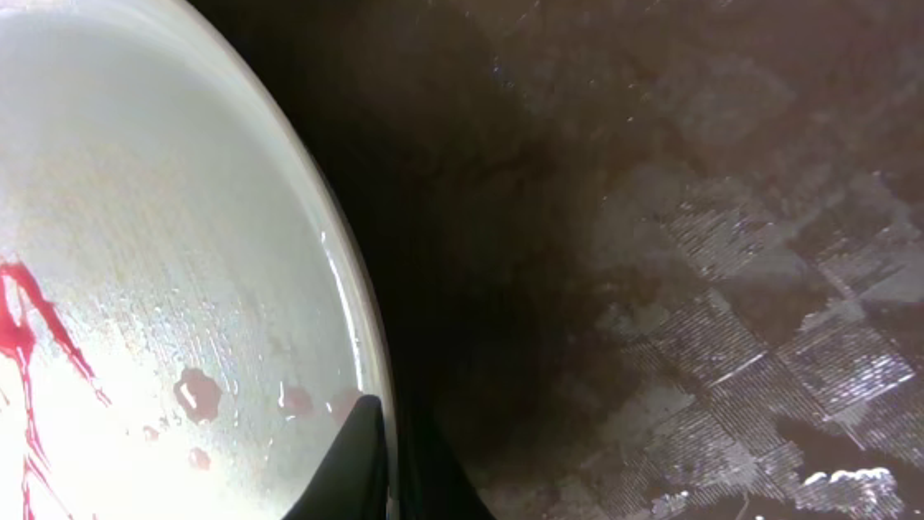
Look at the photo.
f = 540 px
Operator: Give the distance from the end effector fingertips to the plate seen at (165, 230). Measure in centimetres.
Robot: approx 6.0 centimetres
